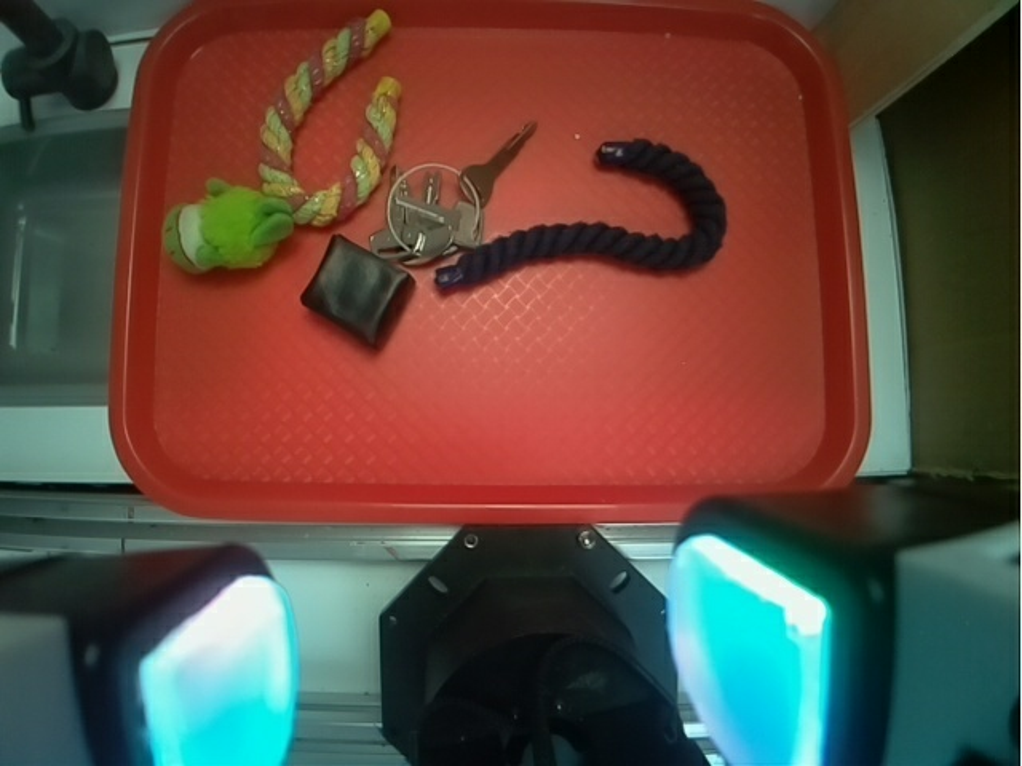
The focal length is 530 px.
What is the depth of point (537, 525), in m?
0.271
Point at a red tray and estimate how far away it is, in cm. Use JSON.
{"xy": [481, 447], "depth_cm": 28.4}
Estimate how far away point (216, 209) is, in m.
0.263
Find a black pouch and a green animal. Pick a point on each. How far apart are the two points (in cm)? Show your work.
Black pouch: at (358, 289), depth ≈ 26.8 cm
Green animal: at (222, 225), depth ≈ 26.3 cm
Difference across the image ≈ 7.6 cm
Depth difference = 26.8 - 26.3 = 0.5 cm
Straight-line distance = sqrt(difference across the image^2 + depth difference^2) = sqrt(7.6^2 + 0.5^2) = 7.6 cm
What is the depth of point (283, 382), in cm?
28.4
